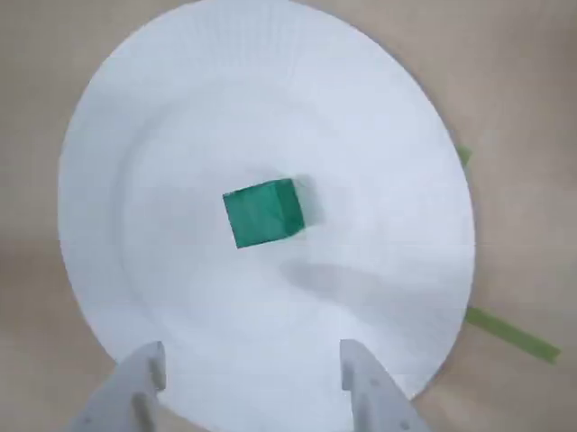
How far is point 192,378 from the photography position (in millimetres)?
179

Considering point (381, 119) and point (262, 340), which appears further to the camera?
point (262, 340)

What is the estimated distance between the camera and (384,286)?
137mm

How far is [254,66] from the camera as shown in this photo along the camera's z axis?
126mm

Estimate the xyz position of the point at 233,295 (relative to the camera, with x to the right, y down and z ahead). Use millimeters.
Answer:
(-16, 32, 168)

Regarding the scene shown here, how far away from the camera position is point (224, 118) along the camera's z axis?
142 millimetres

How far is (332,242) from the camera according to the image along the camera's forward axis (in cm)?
14.4

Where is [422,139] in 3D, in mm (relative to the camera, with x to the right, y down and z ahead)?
(59, -36, 116)

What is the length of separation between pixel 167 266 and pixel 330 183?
9.9cm

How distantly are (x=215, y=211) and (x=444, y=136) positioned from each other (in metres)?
0.103

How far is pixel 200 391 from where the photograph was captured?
0.584ft

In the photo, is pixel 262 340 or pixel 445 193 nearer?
pixel 445 193

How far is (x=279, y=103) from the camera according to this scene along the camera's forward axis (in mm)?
131

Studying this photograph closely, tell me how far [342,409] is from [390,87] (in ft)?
0.478

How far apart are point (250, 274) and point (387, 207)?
0.075 metres

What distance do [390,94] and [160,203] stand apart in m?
0.119

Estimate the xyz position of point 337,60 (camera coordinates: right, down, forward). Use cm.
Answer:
(2.7, -6.5, 11.5)

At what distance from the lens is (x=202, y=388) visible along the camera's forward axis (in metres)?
0.178

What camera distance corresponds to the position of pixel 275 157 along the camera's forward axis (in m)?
0.142

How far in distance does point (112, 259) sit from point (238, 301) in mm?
77
